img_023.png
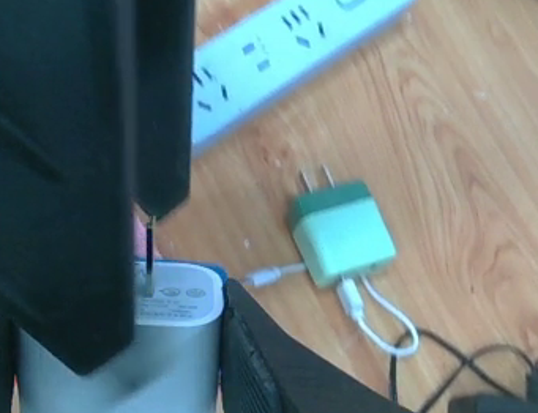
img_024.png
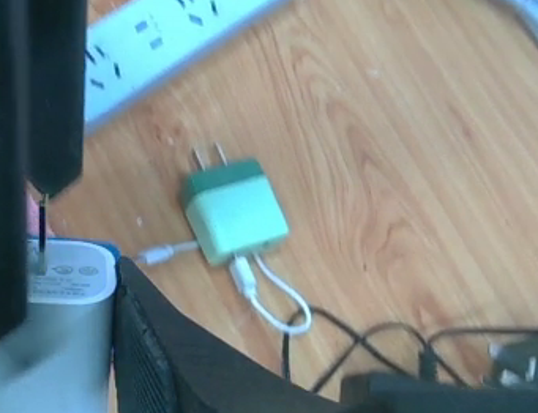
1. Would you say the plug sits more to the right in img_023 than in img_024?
Yes
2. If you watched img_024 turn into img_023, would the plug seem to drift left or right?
Right
